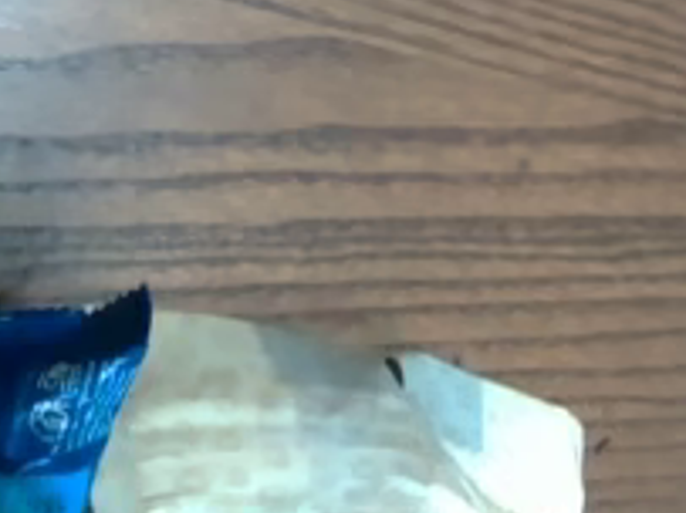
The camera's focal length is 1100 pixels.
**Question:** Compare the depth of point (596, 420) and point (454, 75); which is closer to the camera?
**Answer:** Point (454, 75).

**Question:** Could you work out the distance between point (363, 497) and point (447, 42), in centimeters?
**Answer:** 10.7 cm.

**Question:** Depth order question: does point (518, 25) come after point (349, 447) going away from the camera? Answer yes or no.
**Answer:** Yes.

